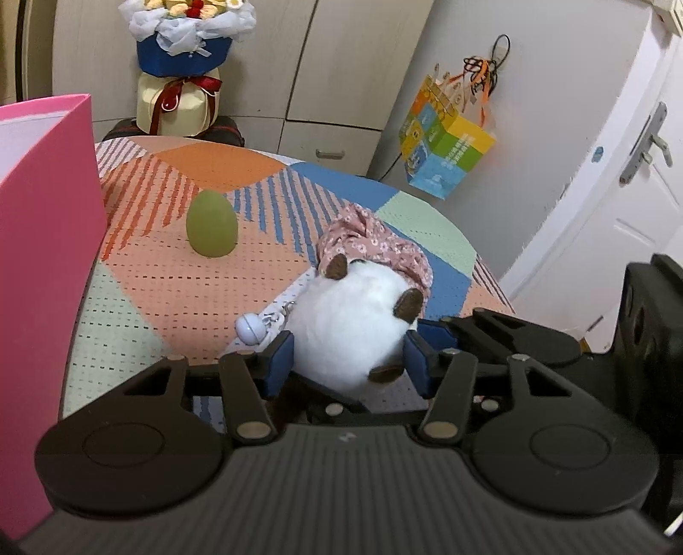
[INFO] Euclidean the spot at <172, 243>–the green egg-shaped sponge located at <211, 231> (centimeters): 4.2
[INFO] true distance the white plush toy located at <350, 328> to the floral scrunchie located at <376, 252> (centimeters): 9.0
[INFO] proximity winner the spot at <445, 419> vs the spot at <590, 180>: spot at <445, 419>
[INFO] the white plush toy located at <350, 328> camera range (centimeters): 14.4
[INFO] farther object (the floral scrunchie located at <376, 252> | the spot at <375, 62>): spot at <375, 62>
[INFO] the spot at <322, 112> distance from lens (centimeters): 88.6
